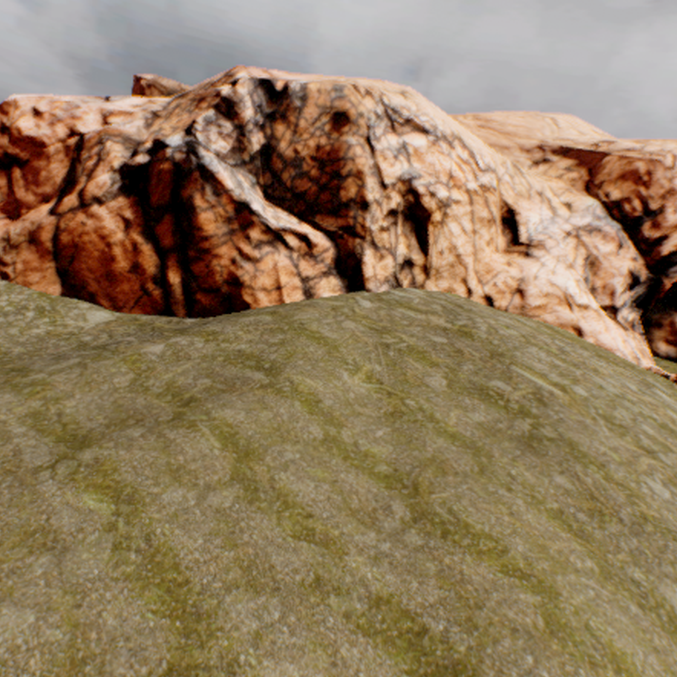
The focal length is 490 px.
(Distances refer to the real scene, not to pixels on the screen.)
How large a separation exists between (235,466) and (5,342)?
48.3 ft

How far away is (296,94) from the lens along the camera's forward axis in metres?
26.0

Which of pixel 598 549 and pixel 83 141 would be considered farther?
pixel 83 141

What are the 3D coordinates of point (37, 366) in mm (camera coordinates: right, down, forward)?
(-10987, 1025, 16678)

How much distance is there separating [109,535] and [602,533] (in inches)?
458

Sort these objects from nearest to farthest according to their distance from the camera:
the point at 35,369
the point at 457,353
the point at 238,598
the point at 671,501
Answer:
the point at 238,598 < the point at 671,501 < the point at 35,369 < the point at 457,353

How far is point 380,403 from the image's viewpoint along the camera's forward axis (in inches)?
636

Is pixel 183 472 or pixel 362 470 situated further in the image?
pixel 362 470

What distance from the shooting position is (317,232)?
2424 centimetres

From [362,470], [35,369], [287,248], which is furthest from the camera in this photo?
[287,248]

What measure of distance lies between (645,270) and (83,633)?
128ft

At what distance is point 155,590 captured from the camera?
8325mm

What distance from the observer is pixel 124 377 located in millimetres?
15676

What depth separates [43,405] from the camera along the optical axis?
13695 millimetres

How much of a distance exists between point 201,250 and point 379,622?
19049 millimetres

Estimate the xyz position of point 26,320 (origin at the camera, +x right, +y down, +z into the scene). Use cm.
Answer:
(-1508, -86, 2200)

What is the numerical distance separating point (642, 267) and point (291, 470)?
3338 cm

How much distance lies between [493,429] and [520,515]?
376 centimetres

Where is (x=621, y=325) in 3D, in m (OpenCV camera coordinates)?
(18.77, -0.95, 35.66)

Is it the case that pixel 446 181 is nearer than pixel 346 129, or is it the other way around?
pixel 346 129

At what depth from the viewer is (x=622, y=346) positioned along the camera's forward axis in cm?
3284

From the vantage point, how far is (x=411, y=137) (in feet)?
87.9

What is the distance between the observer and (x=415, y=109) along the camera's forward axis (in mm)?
27540
